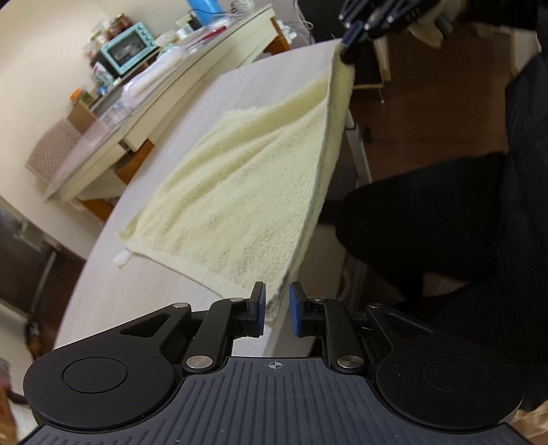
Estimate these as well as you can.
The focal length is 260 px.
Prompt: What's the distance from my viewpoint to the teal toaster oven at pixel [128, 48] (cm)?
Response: 134.4

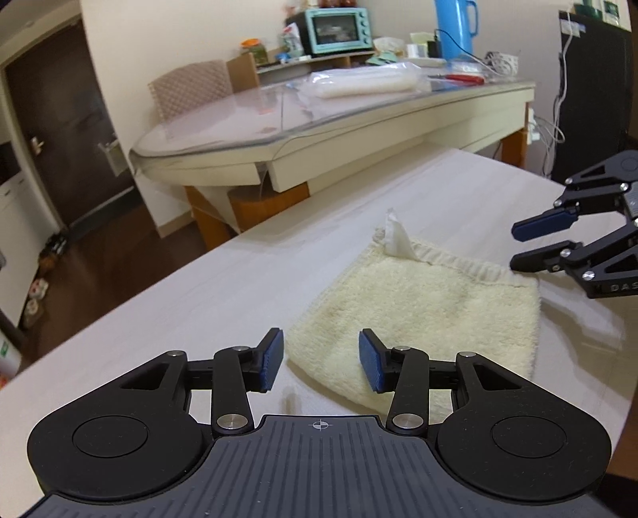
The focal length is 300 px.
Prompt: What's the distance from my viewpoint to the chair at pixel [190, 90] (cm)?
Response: 127.6

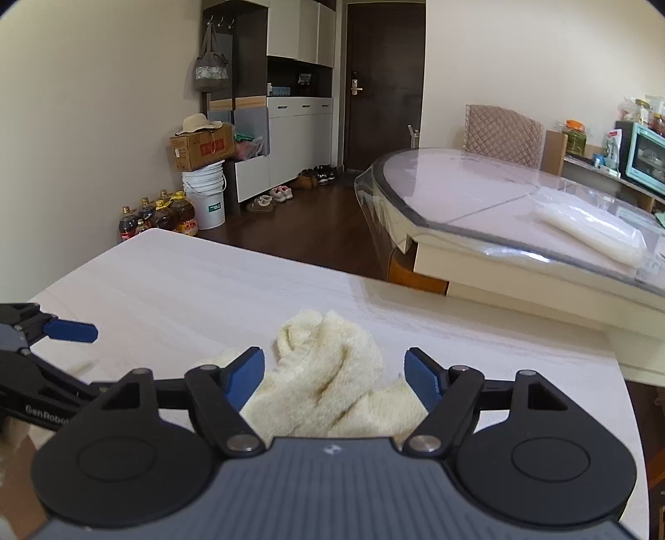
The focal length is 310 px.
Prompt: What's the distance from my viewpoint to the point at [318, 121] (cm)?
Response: 286.8

